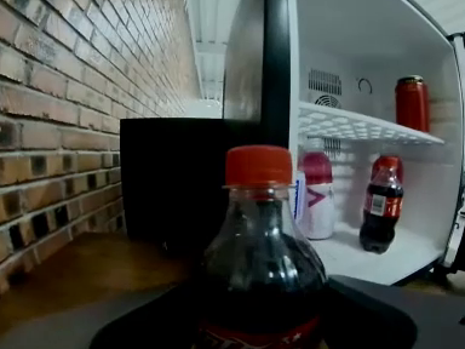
How wide must the gripper open to fit around the red cap near <251, 165> (centimeters)?
1.9 cm
I'm curious how long the red cap near <251, 165> is. Measure in centimeters.
3.3 cm
What's the spatial distance between the red can near <412, 103> and the red cap near <251, 165> (centimeters)?
36.1 cm
How much distance separates the camera from the red cap near <251, 165> (centimeters)?
8.8 cm
